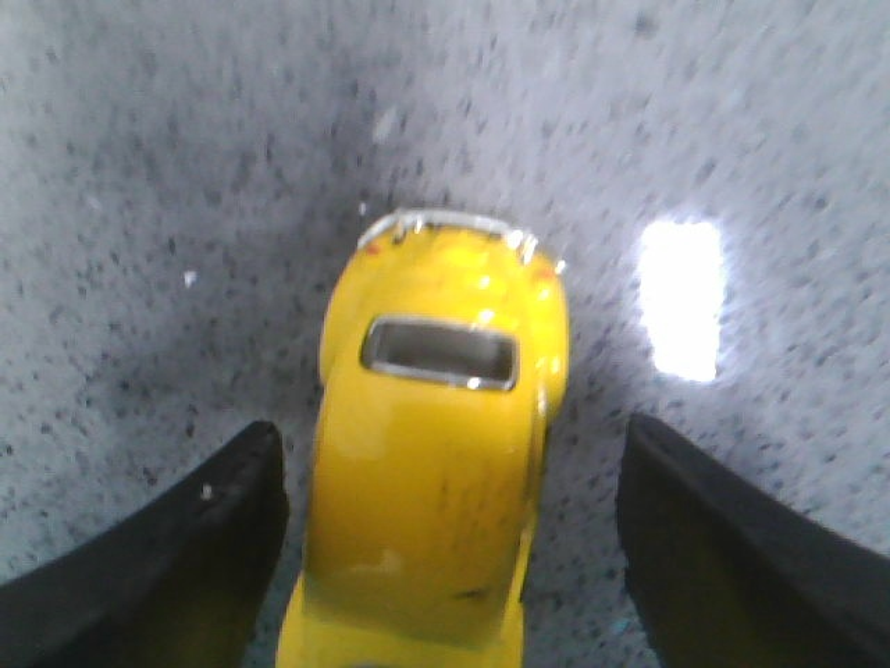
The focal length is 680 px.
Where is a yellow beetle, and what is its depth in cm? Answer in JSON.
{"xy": [442, 362], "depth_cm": 10.7}
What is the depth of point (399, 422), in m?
0.103
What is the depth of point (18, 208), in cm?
14.3
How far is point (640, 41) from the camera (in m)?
0.132
